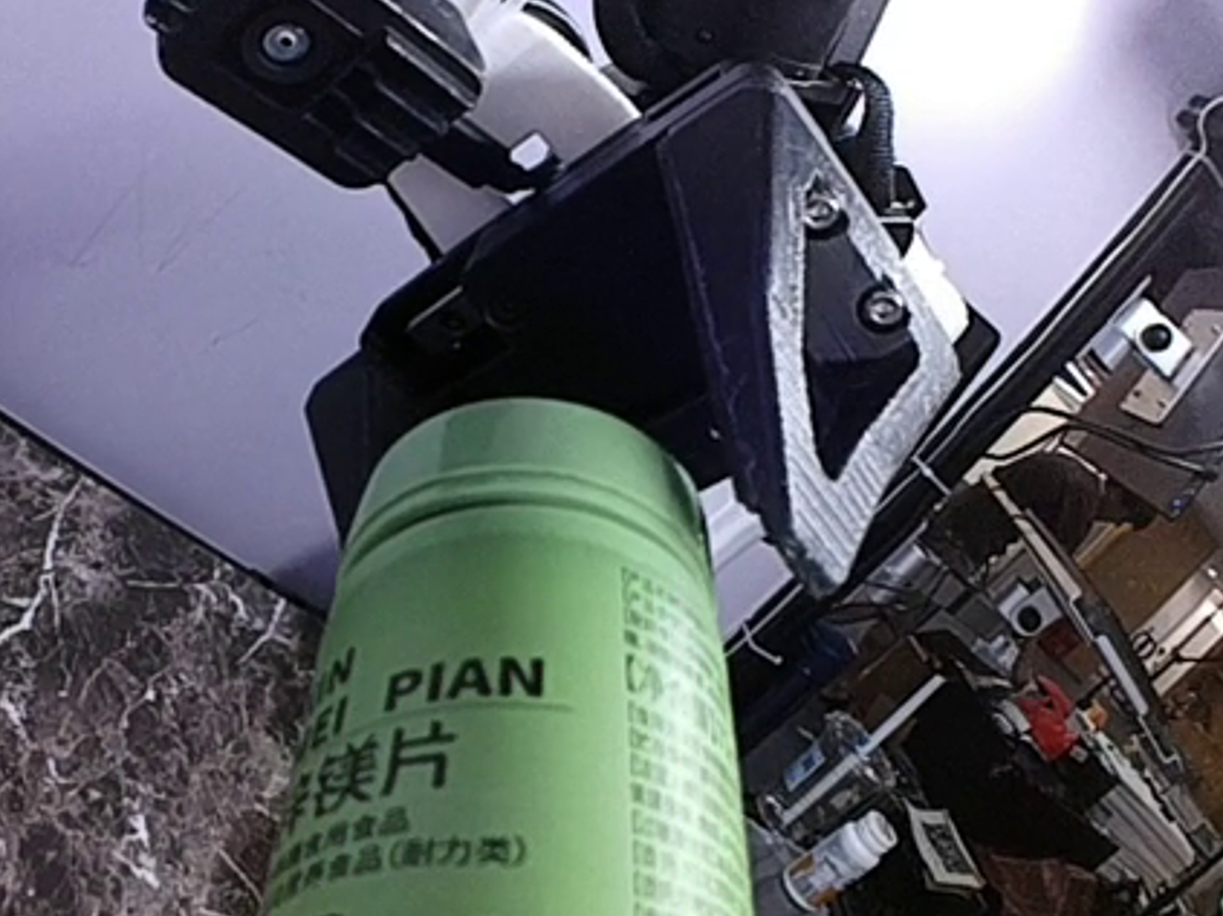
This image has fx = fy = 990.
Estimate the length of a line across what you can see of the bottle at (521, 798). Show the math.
True size ≈ 4.2 cm
Opposite edges: (293, 798), (738, 798)
Apparent size = 738 - 293 = 445 px
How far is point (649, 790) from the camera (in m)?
0.082
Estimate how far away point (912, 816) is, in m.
2.914
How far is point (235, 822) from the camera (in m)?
0.524
